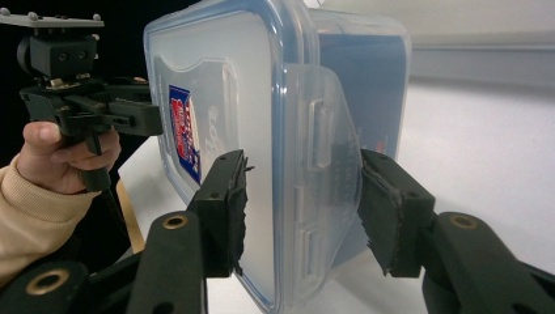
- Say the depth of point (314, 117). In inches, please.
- 3.3 in
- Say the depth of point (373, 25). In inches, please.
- 4.0 in
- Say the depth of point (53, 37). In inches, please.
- 9.0 in
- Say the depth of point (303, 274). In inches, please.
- 4.0 in
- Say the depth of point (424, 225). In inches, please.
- 2.9 in
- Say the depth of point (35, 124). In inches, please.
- 8.7 in
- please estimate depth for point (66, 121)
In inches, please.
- 8.1 in
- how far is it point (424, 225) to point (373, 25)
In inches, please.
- 2.8 in
